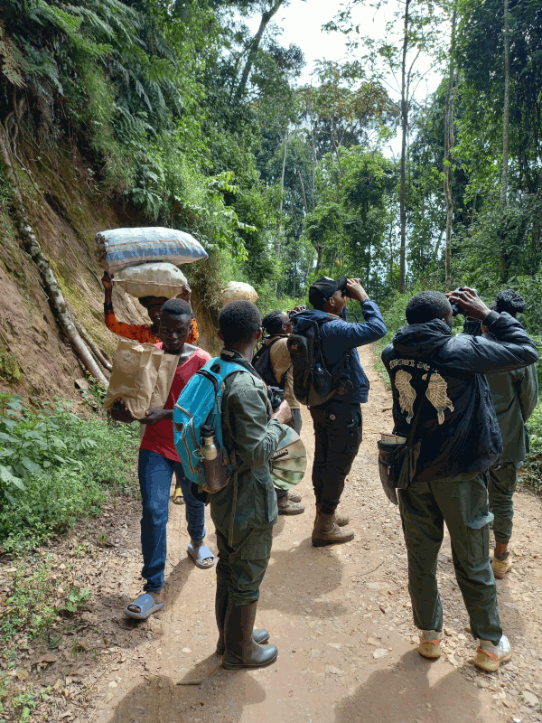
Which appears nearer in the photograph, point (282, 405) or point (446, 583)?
point (282, 405)

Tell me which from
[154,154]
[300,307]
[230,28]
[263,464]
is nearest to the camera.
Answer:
[263,464]

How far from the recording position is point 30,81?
239 inches

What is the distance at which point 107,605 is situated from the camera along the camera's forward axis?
9.98 ft

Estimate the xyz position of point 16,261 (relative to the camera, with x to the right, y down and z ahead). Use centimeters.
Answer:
(-307, -121, 539)

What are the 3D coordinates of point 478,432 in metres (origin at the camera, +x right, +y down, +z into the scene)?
(1.12, 0.38, 2.41)

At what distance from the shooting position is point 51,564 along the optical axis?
10.4ft

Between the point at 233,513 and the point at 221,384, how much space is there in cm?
67

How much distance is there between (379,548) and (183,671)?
79.9 inches

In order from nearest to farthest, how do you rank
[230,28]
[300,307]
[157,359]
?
[157,359] → [300,307] → [230,28]

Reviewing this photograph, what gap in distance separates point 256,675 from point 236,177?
49.0 ft

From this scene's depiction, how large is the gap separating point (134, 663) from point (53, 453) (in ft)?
6.83

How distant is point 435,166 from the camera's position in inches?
912

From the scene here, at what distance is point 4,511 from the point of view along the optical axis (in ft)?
10.9

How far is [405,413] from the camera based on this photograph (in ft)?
8.67

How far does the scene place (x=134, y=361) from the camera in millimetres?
2861

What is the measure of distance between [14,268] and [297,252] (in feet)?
95.9

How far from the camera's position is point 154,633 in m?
2.88

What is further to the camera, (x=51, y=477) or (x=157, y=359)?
(x=51, y=477)

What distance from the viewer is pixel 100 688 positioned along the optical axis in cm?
244

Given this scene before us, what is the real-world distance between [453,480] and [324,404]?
1.52 m

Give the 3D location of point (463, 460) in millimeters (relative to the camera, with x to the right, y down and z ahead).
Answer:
(1035, 531, 2393)

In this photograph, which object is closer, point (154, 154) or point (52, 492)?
point (52, 492)
